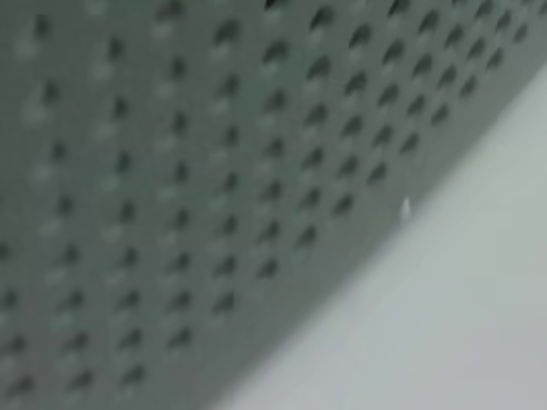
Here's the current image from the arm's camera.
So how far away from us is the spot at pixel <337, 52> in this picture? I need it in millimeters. 192 mm
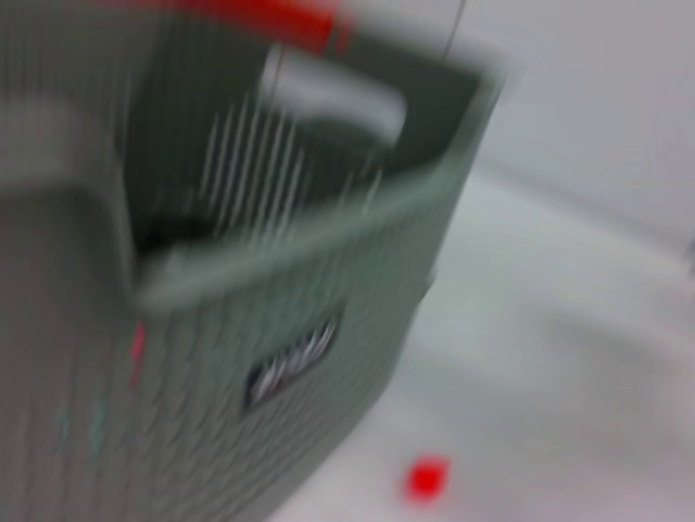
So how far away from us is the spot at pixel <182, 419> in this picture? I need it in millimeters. 202 mm
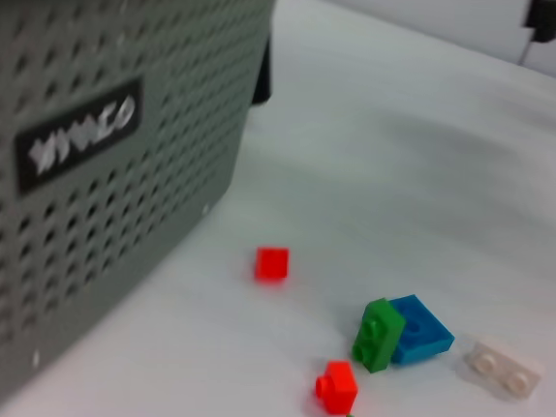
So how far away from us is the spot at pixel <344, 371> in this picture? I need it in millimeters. 251 mm
